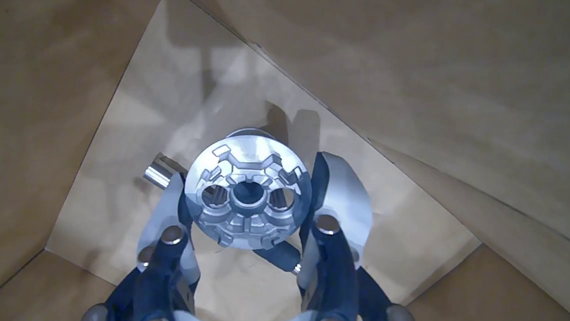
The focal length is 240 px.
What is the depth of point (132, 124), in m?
0.160
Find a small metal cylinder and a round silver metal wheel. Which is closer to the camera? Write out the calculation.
Small metal cylinder: at (158, 171), depth ≈ 15.3 cm
Round silver metal wheel: at (244, 175), depth ≈ 10.3 cm
Compare the depths: 10.3 < 15.3
Closer: round silver metal wheel
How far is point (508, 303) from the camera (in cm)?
15.1
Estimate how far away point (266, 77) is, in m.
0.144
